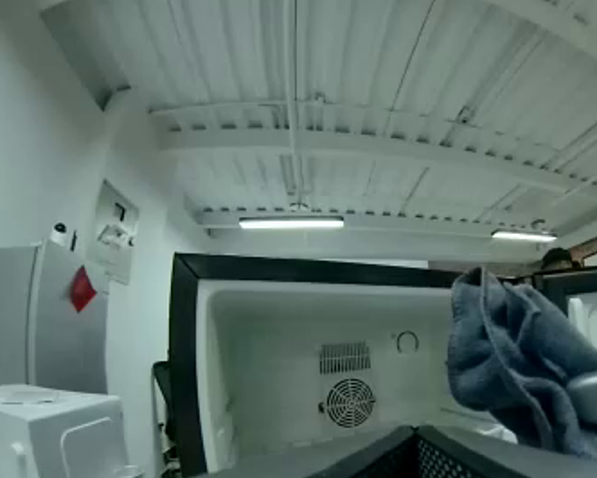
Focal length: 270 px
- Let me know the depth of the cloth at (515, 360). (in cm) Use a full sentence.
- The distance between the lens and the cloth at (515, 360) is 10 cm.
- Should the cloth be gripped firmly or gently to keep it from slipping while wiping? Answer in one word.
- Firmly
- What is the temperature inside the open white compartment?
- I can't tell its temperature from the photo.
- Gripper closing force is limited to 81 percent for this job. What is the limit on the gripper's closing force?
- The gripper's closing force is limited to 81 percent.
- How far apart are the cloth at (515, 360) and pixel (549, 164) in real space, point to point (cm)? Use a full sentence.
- The straight-line distance between the cloth at (515, 360) and pixel (549, 164) is 336 cm.
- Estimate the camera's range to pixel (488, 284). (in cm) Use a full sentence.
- The z-distance from the camera to pixel (488, 284) is 13 cm.
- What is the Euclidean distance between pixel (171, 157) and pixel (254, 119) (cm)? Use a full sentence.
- The distance of pixel (171, 157) from pixel (254, 119) is about 101 cm.
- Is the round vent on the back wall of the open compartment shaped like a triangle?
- No, it's round.
